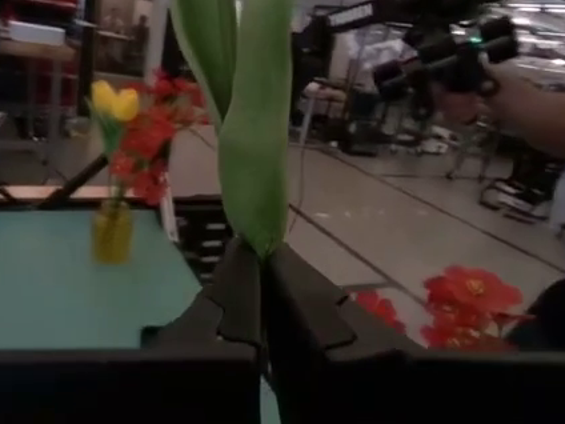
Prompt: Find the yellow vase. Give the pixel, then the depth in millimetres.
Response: (113, 232), 757 millimeters

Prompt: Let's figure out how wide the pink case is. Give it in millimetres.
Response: I can't tell, because I don't see any pink case.

